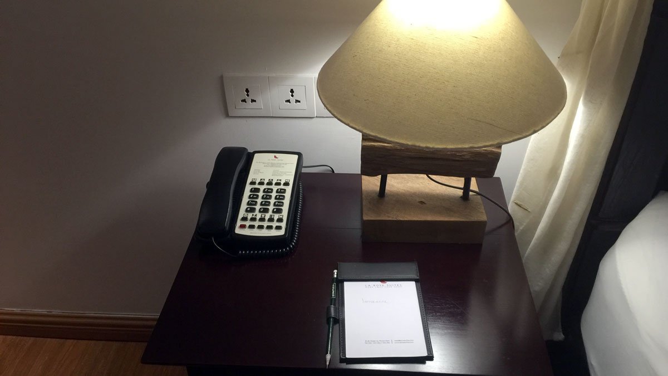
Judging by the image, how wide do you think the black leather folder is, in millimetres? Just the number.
138
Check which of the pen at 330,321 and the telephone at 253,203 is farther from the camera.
telephone
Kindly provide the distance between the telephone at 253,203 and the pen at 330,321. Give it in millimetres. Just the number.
269
